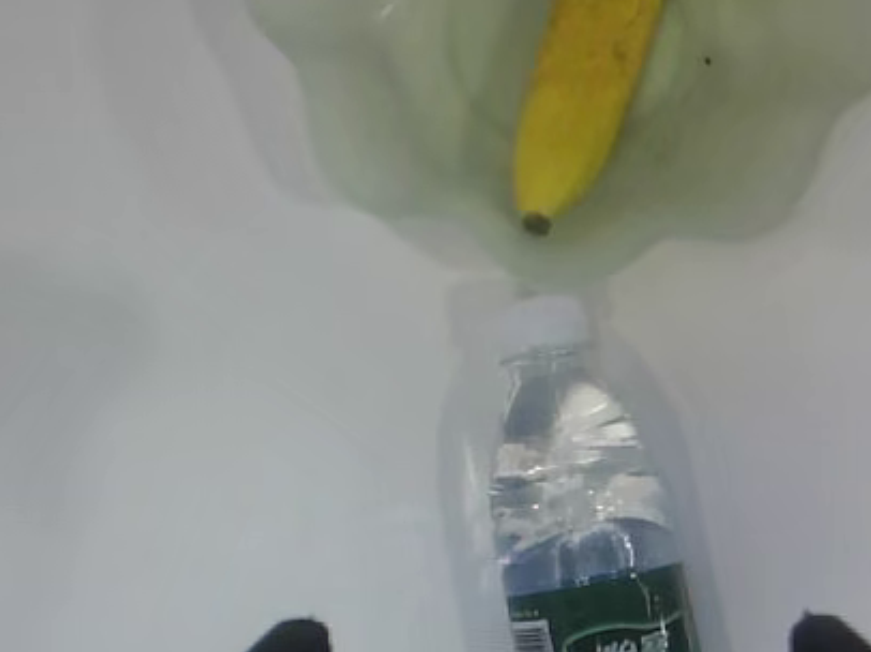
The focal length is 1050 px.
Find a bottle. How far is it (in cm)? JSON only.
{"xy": [603, 623], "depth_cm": 32.3}
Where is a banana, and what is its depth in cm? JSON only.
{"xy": [603, 22], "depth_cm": 36.7}
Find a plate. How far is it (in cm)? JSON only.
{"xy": [406, 33], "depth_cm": 39.4}
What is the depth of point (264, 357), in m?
0.382
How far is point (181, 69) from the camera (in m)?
0.392
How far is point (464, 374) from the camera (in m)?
0.386
